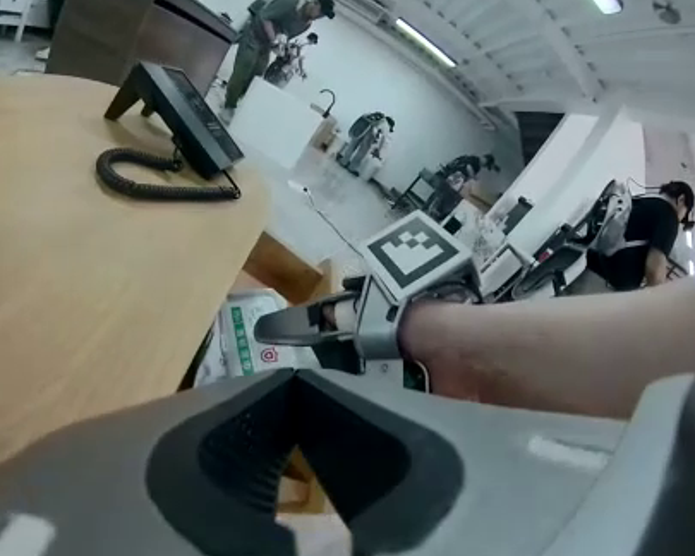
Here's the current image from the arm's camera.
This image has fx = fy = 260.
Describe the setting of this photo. A large indoor workspace with white walls
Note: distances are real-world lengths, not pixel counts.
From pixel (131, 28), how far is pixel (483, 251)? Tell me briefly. Around 9.9ft, point to point.
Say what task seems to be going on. Handling a white-and-green package with hand-held grippers
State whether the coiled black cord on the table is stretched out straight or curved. The coiled black cord is curved in a loop on the table.
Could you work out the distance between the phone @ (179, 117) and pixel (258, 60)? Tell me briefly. About 8.6ft.
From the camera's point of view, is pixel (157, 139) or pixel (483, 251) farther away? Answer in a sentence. The more distant is pixel (483, 251).
